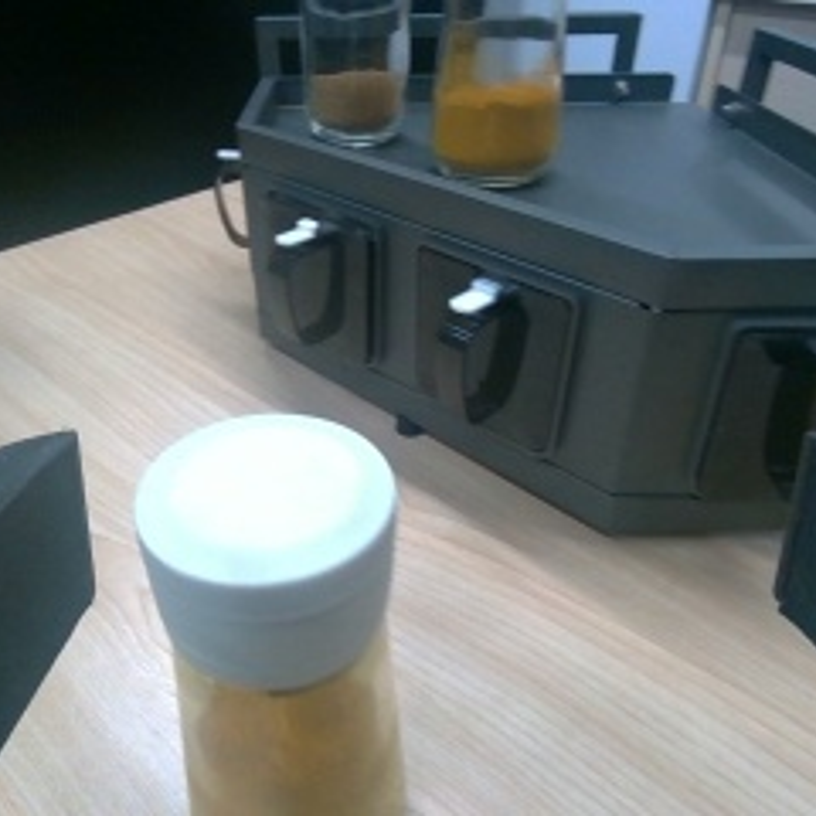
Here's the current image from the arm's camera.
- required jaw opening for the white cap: 0.051 m.
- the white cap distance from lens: 0.164 m.
